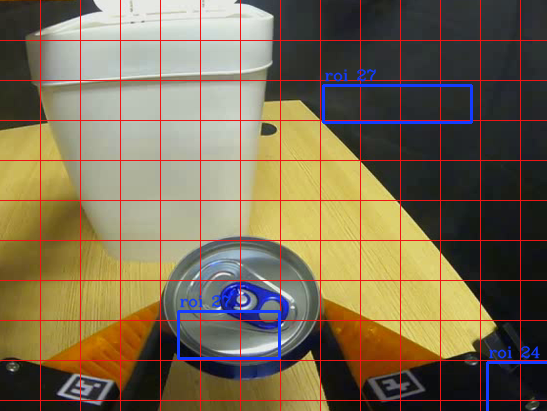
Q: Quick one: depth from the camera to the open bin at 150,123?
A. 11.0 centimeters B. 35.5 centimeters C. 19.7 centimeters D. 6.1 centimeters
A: C
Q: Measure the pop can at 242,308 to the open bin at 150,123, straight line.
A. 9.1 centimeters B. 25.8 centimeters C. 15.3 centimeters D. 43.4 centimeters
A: C
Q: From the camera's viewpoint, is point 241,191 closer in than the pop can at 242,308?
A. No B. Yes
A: A
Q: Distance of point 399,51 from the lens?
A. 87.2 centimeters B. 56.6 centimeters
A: B
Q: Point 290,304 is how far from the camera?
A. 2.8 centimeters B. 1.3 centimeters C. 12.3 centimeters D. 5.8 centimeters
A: C
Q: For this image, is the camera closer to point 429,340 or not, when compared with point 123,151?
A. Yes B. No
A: B
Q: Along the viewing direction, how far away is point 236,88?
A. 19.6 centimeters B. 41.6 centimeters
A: A
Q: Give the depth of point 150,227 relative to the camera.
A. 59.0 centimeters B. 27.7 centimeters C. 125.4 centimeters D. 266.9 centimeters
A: B
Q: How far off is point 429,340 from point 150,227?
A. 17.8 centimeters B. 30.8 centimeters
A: B
